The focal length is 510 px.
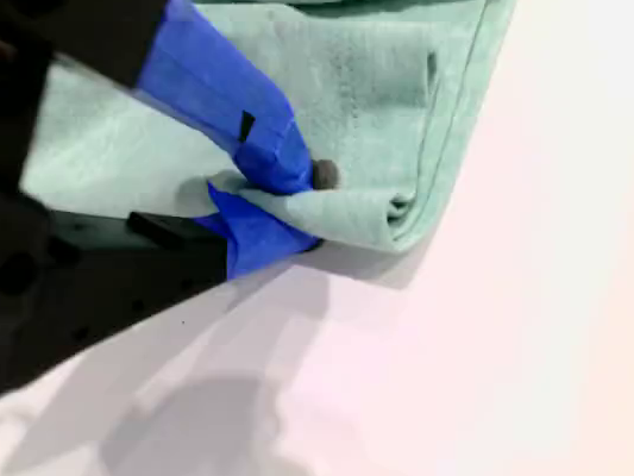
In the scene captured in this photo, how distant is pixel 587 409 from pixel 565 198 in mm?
53

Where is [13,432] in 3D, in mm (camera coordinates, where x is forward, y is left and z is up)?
(174, 91, -65)

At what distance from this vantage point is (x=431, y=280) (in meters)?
0.131

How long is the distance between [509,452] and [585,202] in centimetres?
6.5

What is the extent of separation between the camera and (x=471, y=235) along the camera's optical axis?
129mm

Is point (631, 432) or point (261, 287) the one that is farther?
point (261, 287)

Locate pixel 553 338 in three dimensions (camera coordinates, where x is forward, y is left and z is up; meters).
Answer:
(0.113, -0.054, -0.025)

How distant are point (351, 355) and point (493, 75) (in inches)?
3.64

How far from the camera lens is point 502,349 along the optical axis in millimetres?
118

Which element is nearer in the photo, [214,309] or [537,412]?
[537,412]

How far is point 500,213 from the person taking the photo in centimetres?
12.8

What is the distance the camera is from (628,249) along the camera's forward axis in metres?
0.111

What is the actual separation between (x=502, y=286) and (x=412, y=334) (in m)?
0.026

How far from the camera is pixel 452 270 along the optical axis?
0.129m

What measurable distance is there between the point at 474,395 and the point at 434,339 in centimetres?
1.6

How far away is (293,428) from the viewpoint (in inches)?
5.32

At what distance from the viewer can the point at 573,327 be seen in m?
0.112

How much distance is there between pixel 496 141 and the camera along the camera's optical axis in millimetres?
133

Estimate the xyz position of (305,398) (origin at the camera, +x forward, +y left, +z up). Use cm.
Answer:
(13.6, 0.3, -4.6)

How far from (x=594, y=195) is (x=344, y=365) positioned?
78 millimetres

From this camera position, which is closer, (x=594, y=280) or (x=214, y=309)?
(x=594, y=280)
